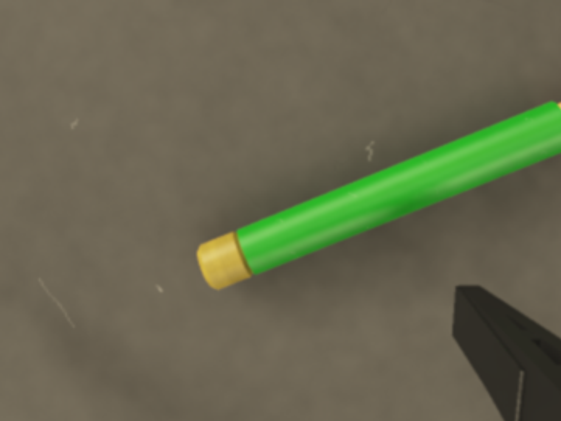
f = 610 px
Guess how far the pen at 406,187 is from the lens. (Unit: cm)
12.2
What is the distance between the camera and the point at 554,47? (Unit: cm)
12.5
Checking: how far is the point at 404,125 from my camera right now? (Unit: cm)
12.8
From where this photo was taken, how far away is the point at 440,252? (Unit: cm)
13.6
